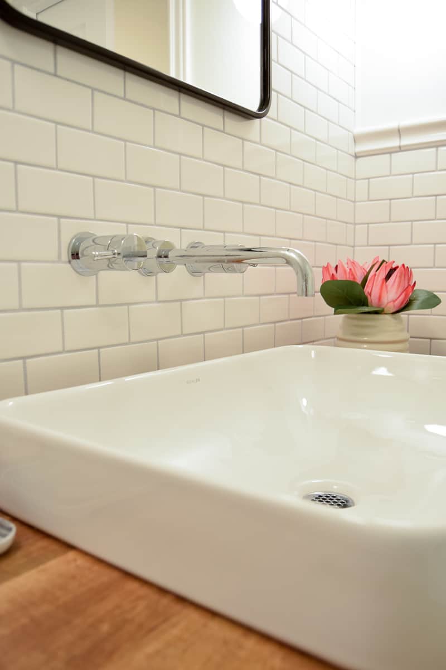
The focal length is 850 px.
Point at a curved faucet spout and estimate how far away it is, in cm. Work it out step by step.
Pixel: (241, 261)
Opposite edges: (160, 252), (311, 268)
Size in the image = sqrt((311 - 160)^2 + (268 - 252)^2) = 152 px
Physical size: about 16.2 cm
Distance from the camera = focal length * physical size / size in the image = 850 * 16.2 / 152 = 90.6 cm
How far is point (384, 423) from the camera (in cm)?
109.1
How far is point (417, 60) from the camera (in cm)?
154.8
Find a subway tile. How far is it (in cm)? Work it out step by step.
Pixel: (52, 97)
Opposite edges: (14, 81), (91, 114)
Size in the image = sqrt((91 - 14)^2 + (114 - 81)^2) = 84 px
Physical size: about 9.2 cm
Distance from the camera = focal length * physical size / size in the image = 850 * 9.2 / 84 = 93.1 cm
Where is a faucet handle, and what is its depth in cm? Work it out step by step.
Pixel: (106, 252)
Opposite edges: (68, 254), (146, 251)
Size in the image = sqrt((146 - 68)^2 + (254 - 251)^2) = 78 px
Physical size: about 8.7 cm
Distance from the camera = focal length * physical size / size in the image = 850 * 8.7 / 78 = 94.8 cm
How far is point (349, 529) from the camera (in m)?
0.592
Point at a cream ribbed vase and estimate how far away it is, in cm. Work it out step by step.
Pixel: (373, 332)
Opposite edges: (338, 330), (408, 334)
Size in the image = sqrt((408 - 338)^2 + (334 - 330)^2) = 70 px
Physical size: about 10.5 cm
Distance from the camera = focal length * physical size / size in the image = 850 * 10.5 / 70 = 127.5 cm
